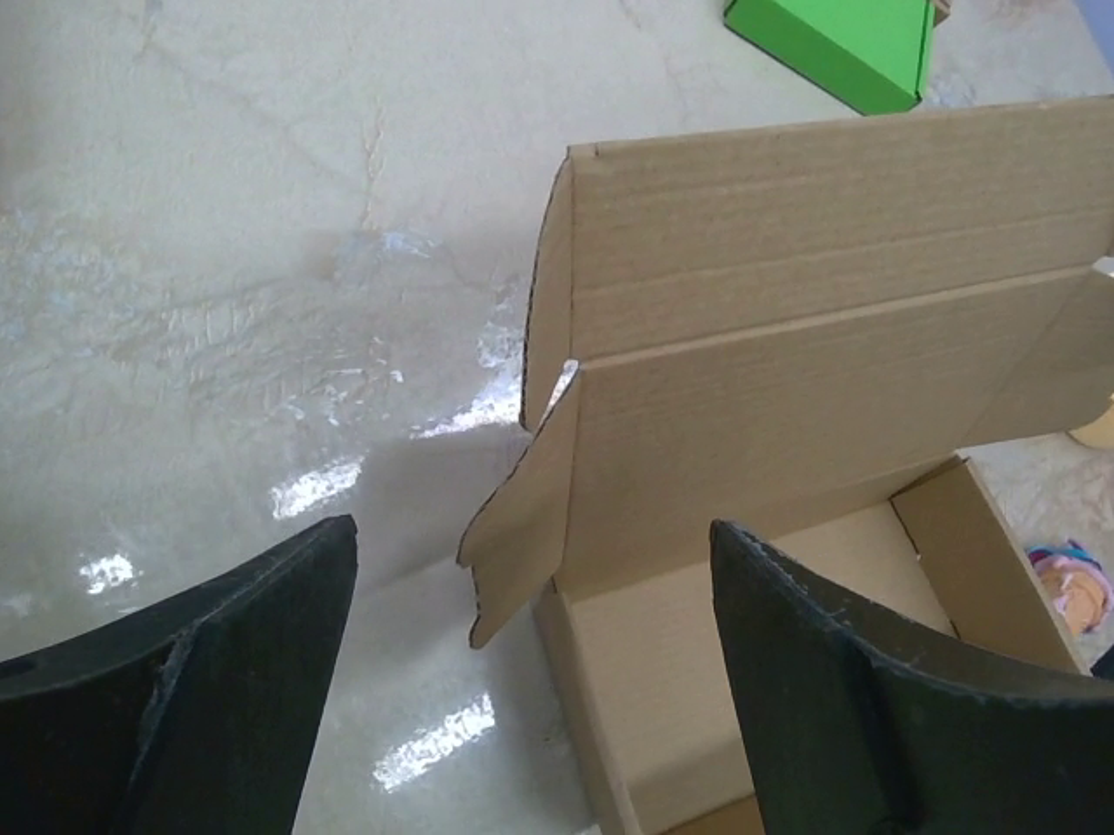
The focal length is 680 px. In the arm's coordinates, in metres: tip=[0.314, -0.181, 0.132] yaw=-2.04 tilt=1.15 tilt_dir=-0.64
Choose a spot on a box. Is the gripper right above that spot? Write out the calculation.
Box: pixel (803, 312)
Spot straight below the gripper: (485, 550)
Offset right in the picture ~ 0.066 m
Offset up in the picture ~ 0.057 m
Picture right, in the arm's axes = (cos(yaw), sin(yaw)) = (cos(-2.04), sin(-2.04)) = (-0.452, -0.892)
Picture up, in the arm's axes = (-sin(yaw), cos(yaw)) = (0.892, -0.452)
Move = offset right * picture right + offset up * picture up = 0.066 * (-0.452, -0.892) + 0.057 * (0.892, -0.452) = (0.021, -0.085) m
Target = tip + move = (0.314, -0.181) + (0.021, -0.085) = (0.335, -0.266) m
Length of the move = sqrt(0.021**2 + (-0.085)**2) = 0.088 m
Lined up (within 0.02 m)? 0.088 >= 0.02, so no
